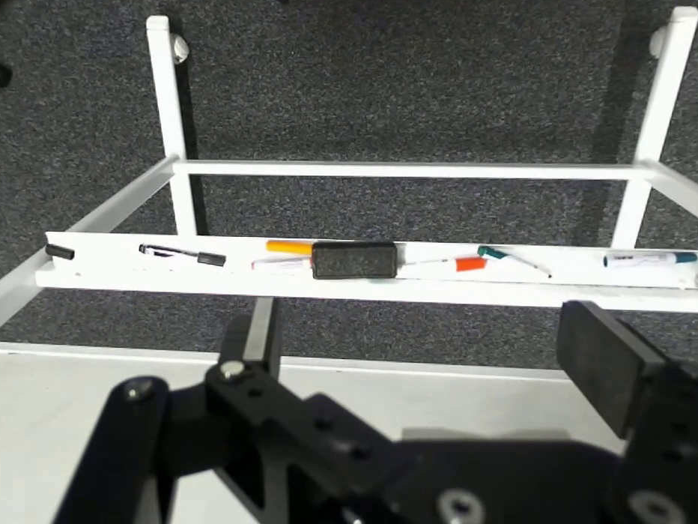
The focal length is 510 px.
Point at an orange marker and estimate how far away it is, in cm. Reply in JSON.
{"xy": [288, 247], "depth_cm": 78.7}
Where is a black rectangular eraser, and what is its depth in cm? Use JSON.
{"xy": [354, 260], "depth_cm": 76.6}
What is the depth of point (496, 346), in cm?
177.1
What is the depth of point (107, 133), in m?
1.56
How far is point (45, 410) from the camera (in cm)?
55.6
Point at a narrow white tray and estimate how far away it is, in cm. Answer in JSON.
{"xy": [107, 260], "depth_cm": 83.3}
